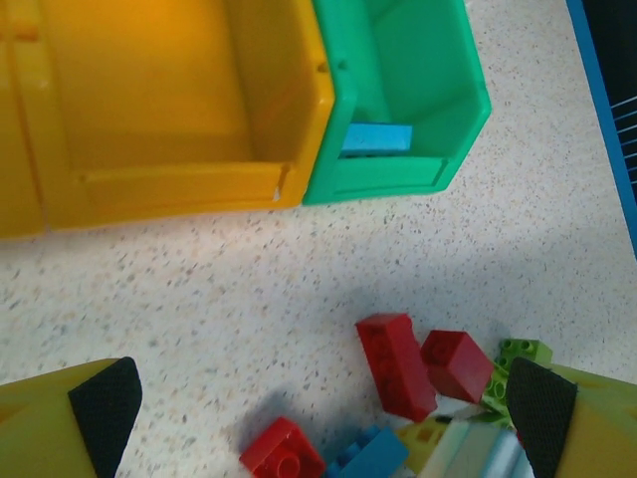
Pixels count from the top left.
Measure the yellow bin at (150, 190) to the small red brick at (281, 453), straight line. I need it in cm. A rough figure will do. 15 cm
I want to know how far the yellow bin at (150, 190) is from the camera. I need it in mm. 172 mm
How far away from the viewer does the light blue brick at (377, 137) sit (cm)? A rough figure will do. 25 cm
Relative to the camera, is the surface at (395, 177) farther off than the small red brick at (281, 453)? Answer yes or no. yes
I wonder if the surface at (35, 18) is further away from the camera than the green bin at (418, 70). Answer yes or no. no
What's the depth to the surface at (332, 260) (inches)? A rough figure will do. 10 in
